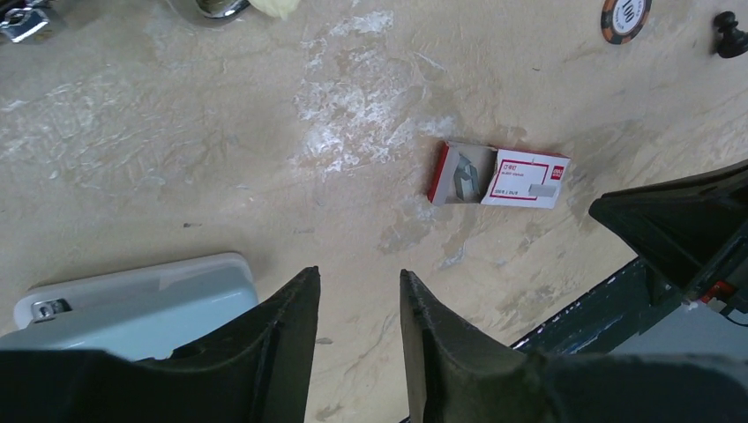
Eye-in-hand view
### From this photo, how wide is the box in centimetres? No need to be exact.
4 centimetres.

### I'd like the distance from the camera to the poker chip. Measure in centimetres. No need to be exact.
25 centimetres.

